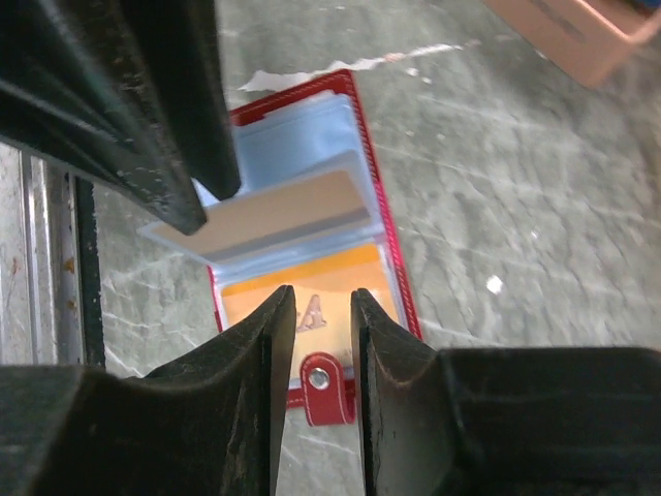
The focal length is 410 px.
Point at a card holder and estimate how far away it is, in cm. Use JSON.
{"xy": [306, 224], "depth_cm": 18.9}
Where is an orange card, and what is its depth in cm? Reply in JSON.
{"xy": [324, 281], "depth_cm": 20.0}
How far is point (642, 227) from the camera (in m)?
0.178
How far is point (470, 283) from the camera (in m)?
0.194
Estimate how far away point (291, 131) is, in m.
0.204
